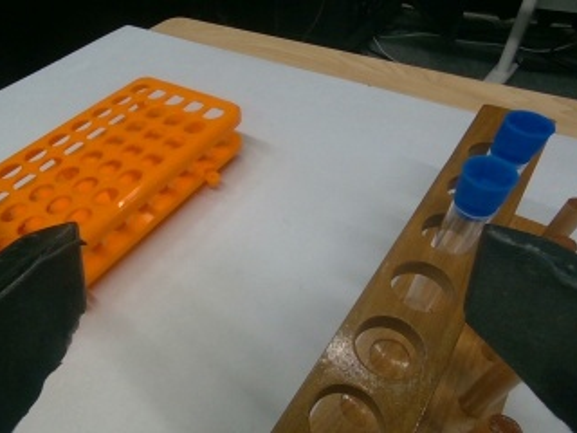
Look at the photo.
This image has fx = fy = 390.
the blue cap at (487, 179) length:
0.8 inches
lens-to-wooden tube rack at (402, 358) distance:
5.2 inches
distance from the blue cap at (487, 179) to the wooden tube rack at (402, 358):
2.6 inches
